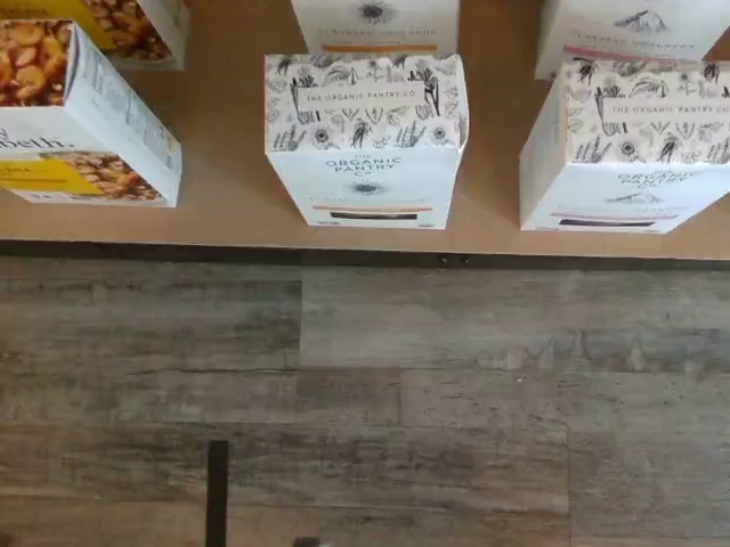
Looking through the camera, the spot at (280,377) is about 65 cm away.
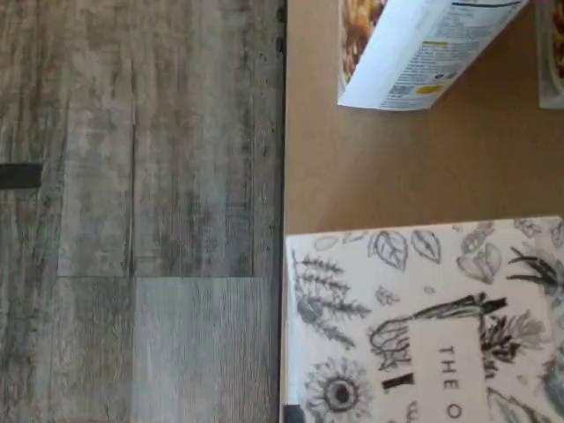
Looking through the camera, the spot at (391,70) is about 27 cm away.
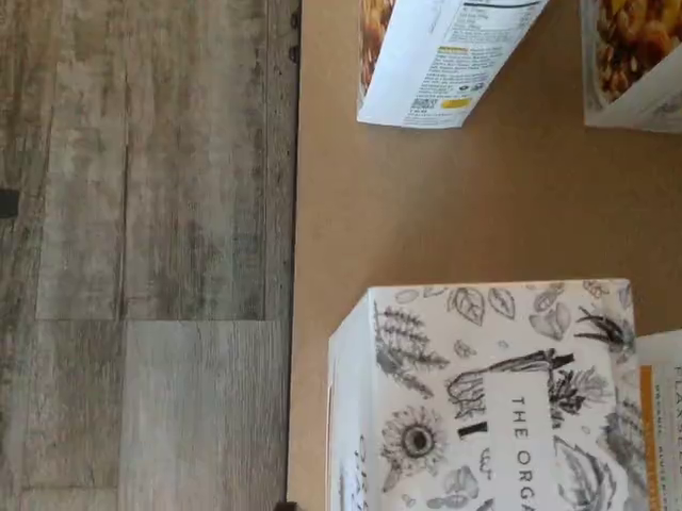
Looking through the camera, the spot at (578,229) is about 35 cm away.
